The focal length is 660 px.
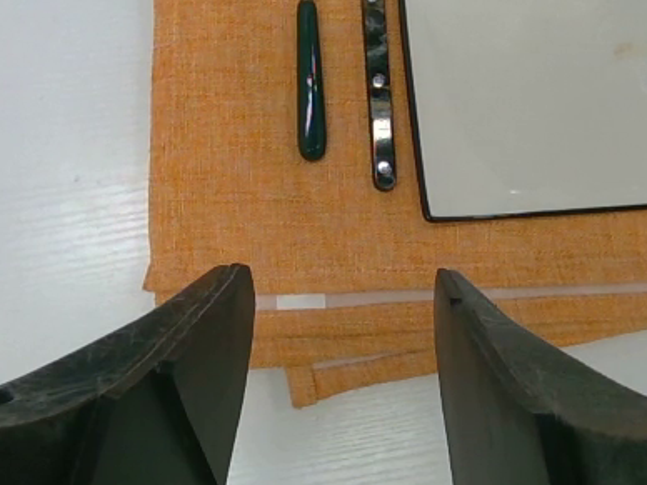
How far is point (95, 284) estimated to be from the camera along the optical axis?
0.35m

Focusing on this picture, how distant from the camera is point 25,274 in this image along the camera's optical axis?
0.35 meters

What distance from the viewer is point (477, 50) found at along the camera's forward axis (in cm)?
34.5

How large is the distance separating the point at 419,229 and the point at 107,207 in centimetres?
16.5

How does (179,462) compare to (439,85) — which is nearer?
(179,462)

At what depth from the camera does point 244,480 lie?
350 millimetres

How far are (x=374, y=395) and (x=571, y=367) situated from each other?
0.892ft

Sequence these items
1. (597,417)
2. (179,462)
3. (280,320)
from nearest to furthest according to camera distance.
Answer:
(597,417) < (179,462) < (280,320)

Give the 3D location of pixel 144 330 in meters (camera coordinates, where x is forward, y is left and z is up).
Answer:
(0.103, 0.028, -0.014)

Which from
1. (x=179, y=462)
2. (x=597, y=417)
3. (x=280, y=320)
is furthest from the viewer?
(x=280, y=320)

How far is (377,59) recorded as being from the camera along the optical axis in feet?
1.12

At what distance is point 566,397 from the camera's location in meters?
0.07

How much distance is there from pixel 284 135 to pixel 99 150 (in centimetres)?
9.8

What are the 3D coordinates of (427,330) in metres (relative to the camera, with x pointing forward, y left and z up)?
(0.344, -0.055, -0.046)

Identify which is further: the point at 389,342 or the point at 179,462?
the point at 389,342

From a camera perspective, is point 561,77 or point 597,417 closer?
point 597,417

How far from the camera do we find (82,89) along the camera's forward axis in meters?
0.35

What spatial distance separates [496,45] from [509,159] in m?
0.06

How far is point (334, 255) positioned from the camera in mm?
344

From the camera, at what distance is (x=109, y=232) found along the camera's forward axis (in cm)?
34.8

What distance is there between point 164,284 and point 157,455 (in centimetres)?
26.2

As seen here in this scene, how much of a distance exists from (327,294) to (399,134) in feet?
0.30

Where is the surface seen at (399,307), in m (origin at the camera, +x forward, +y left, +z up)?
(0.342, -0.040, -0.034)
